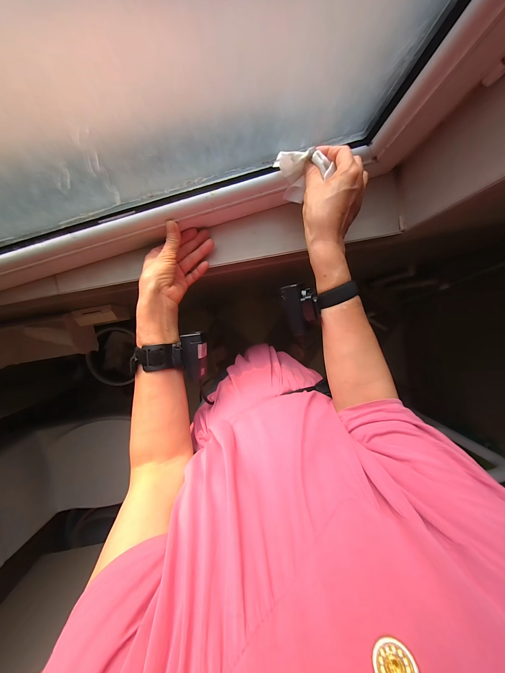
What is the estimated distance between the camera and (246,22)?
0.18 meters

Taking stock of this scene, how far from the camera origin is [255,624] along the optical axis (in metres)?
0.15

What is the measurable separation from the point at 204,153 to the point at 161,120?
0.06 m

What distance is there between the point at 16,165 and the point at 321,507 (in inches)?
15.94

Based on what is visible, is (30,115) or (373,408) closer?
(30,115)

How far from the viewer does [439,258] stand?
3.252 feet

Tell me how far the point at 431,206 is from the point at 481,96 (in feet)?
0.38

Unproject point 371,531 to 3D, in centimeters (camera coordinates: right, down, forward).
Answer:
(9.1, 15.0, 18.0)

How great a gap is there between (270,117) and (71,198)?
23.9 cm

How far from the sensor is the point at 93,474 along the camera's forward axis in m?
1.04

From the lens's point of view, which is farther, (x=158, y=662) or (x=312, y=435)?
(x=312, y=435)

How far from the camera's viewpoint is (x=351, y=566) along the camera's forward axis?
16.8cm

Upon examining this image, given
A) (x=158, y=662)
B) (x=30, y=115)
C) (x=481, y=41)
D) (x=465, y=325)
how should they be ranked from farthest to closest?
(x=465, y=325) > (x=481, y=41) > (x=30, y=115) > (x=158, y=662)

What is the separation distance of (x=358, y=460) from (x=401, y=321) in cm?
122.8

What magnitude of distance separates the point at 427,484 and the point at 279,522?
0.428 feet

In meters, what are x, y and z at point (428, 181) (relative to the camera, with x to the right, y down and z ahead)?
(0.259, -0.229, 0.345)

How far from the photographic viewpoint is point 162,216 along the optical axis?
13.09 inches

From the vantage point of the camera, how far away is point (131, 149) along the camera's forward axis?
0.23 meters

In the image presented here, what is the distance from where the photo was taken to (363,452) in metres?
0.24

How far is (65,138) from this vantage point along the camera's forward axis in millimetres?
198

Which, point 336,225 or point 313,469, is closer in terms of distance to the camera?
point 313,469

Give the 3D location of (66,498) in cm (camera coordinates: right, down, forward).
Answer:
(-76.2, 66.6, 96.0)

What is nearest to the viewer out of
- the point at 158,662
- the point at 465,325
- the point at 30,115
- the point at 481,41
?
the point at 158,662
